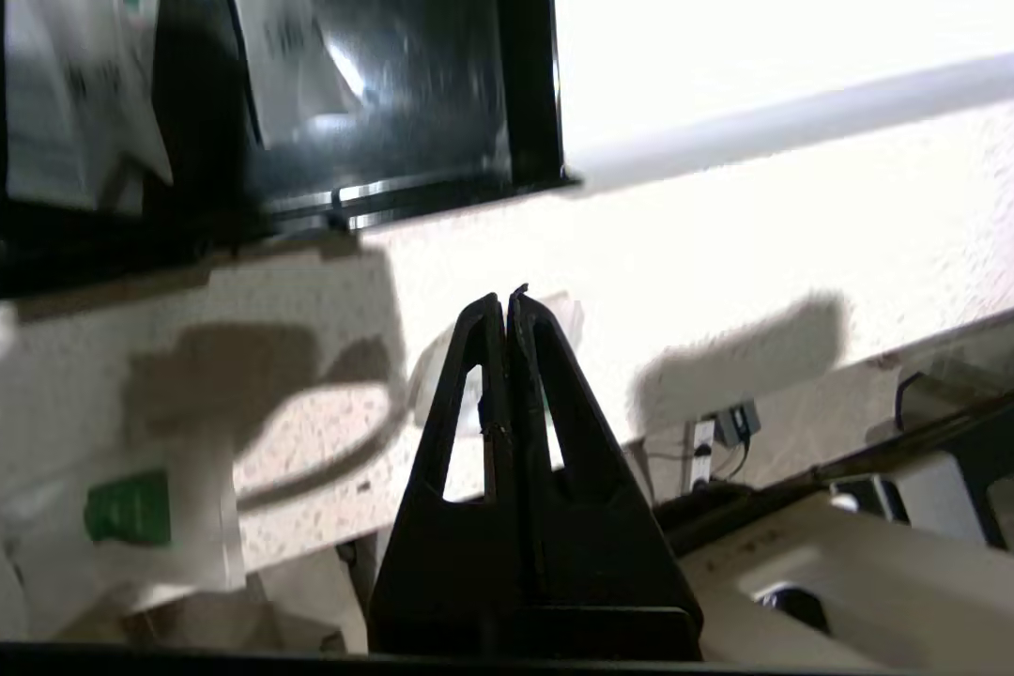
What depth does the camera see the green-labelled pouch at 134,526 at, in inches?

I'd say 8.8 inches.

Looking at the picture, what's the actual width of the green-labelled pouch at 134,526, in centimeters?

2.9 centimeters, roughly.

